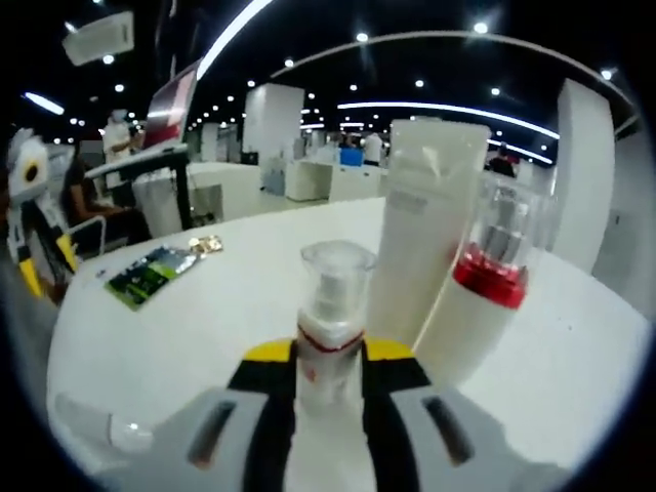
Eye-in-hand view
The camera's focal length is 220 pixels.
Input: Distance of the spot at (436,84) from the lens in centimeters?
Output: Approximately 286.1 cm
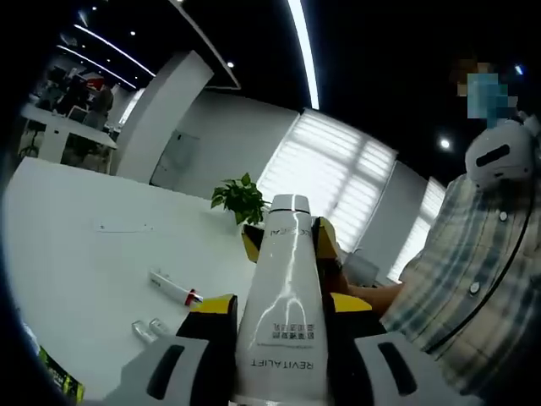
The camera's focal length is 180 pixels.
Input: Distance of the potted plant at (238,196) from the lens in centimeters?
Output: Approximately 107.5 cm
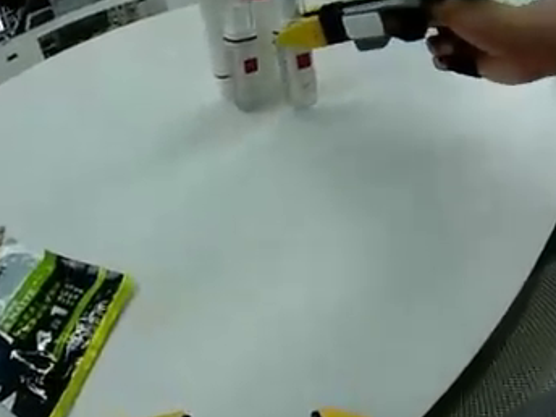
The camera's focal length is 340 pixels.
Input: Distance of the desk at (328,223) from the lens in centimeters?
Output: Approximately 23.3 cm
